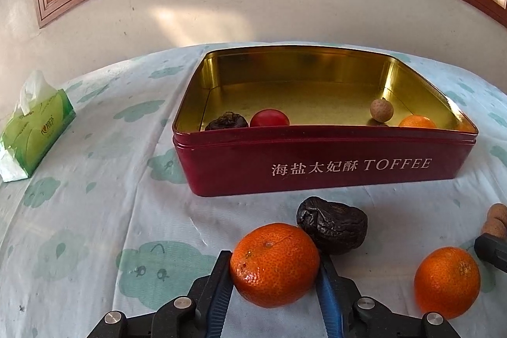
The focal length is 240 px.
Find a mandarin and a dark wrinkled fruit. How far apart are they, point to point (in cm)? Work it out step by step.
Mandarin: at (275, 266), depth ≈ 9.5 cm
Dark wrinkled fruit: at (333, 224), depth ≈ 11.2 cm
Offset in the image plane ≈ 3.2 cm
Depth offset = 11.2 - 9.5 = 1.7 cm
Straight-line distance = √(offset in the image plane² + depth offset²) = √(3.2² + 1.7²) = 3.6 cm
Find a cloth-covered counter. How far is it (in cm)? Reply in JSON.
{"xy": [77, 205], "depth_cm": 15.3}
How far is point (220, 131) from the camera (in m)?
0.12
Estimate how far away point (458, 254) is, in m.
0.10
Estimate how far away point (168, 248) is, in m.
0.13
